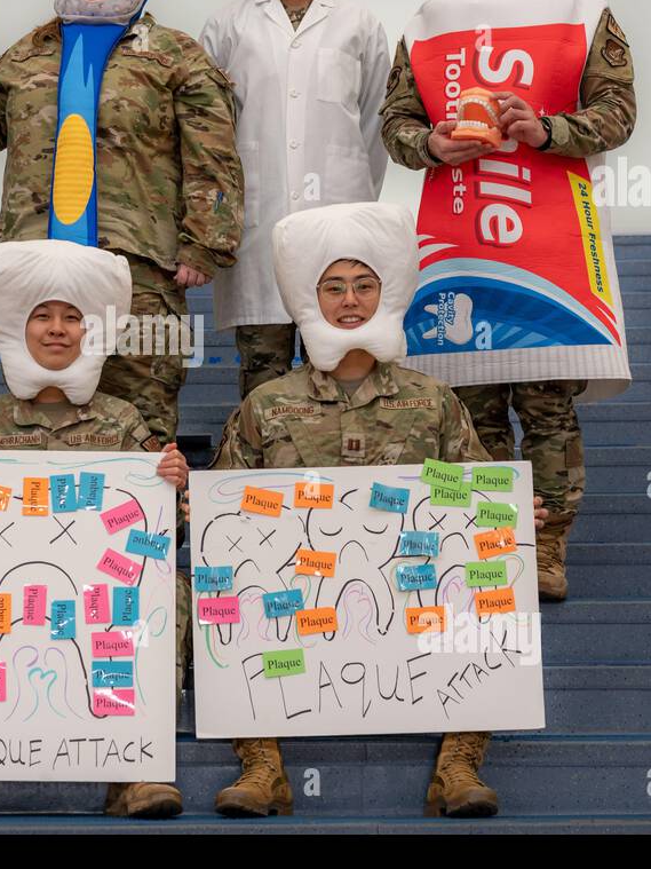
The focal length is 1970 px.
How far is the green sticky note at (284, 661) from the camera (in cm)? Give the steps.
Edge pixels: (262, 665), (305, 660)
Actual size ~ 8.9 cm
Size in the image = sqrt((305 - 262)**2 + (665 - 660)**2) = 43 px
Distance from the camera = focal length * actual size / size in the image = 1970 * 8.9 / 43 = 407.7 cm
